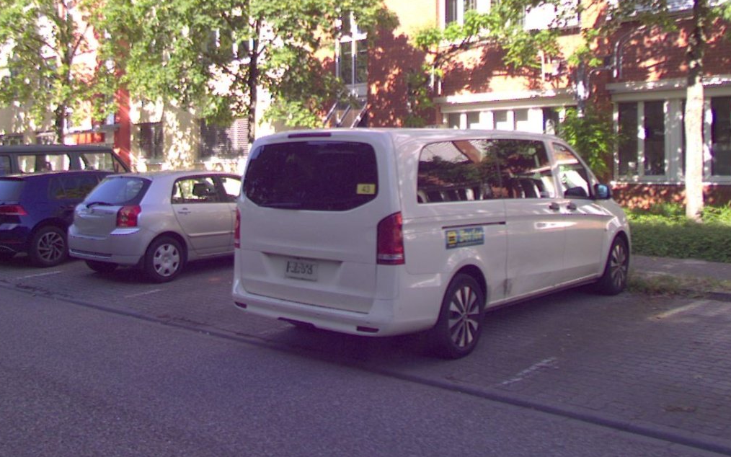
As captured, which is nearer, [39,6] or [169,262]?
[169,262]

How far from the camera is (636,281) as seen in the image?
879 centimetres

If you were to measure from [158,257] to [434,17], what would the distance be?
41.7ft

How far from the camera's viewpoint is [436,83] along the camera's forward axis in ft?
61.4

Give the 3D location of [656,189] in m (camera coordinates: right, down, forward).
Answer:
(6.00, -0.81, 15.41)

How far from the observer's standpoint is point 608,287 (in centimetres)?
845

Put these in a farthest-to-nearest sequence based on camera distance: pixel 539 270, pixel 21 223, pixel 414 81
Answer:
pixel 414 81 > pixel 21 223 > pixel 539 270

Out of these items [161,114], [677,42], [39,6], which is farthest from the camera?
[161,114]

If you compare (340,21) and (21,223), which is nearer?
(21,223)

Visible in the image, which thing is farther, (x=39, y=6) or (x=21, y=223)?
(x=39, y=6)

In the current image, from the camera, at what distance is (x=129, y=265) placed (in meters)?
9.10

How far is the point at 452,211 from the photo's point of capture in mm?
5690

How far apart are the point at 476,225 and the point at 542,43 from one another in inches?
372

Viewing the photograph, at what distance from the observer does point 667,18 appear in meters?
13.2

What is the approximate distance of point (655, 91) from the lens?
16.4 meters

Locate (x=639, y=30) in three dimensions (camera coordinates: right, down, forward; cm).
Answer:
(580, -410, 1540)

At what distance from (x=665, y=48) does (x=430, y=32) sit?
211 inches

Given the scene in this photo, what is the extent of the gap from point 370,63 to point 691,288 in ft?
45.5

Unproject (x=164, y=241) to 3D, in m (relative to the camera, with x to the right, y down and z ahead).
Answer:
(-2.66, 0.17, 9.38)

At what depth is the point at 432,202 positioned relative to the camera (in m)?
5.51

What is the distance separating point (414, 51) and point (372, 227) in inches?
552

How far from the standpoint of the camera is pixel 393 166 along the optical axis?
5.27m

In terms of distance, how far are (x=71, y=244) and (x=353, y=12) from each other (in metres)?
8.00
